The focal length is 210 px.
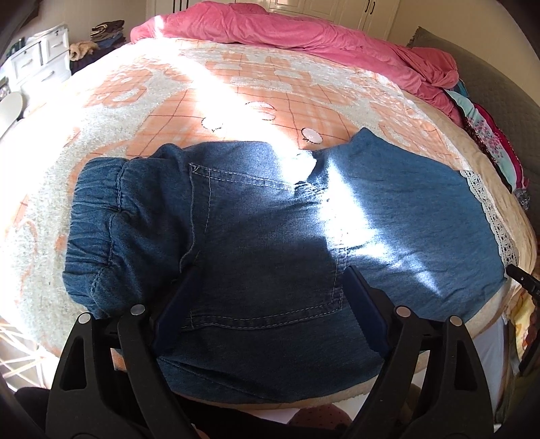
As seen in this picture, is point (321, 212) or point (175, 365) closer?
point (175, 365)

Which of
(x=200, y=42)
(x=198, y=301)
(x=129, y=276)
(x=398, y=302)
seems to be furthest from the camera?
(x=200, y=42)

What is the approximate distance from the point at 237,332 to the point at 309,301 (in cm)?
4.5

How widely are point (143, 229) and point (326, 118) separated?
0.264 m

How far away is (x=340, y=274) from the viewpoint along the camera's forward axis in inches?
4.84

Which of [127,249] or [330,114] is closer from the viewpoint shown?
[127,249]

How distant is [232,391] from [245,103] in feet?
0.971

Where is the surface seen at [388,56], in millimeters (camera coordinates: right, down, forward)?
(549, -733, 629)

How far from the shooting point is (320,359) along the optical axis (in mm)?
92

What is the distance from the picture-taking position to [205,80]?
283mm

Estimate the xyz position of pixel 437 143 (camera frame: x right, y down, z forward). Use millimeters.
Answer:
(373, -159, 329)

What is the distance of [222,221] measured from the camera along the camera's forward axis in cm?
12.4

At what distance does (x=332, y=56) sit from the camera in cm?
58.5

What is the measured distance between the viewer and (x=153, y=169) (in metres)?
0.106

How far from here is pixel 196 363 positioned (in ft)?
0.270

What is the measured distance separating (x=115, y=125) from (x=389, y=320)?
313mm

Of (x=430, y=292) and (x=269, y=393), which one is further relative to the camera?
(x=430, y=292)

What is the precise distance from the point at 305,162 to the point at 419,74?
107.3 centimetres

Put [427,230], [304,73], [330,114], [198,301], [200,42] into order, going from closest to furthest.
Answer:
[198,301] → [427,230] → [330,114] → [304,73] → [200,42]

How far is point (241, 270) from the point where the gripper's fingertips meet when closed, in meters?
0.024

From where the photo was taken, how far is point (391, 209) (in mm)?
163

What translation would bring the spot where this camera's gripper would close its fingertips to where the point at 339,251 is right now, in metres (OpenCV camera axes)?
(0.046, -0.010, 0.001)

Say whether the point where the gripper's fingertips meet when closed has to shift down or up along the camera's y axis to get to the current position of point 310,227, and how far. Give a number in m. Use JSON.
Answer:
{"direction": "up", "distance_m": 0.026}

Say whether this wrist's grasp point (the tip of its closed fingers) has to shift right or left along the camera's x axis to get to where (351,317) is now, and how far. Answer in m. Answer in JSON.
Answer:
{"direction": "right", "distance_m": 0.050}

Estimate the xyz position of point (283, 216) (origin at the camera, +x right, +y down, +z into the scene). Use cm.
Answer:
(0.9, 0.1, 13.5)

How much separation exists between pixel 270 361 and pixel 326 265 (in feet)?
0.220

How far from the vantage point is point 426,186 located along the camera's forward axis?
0.638ft
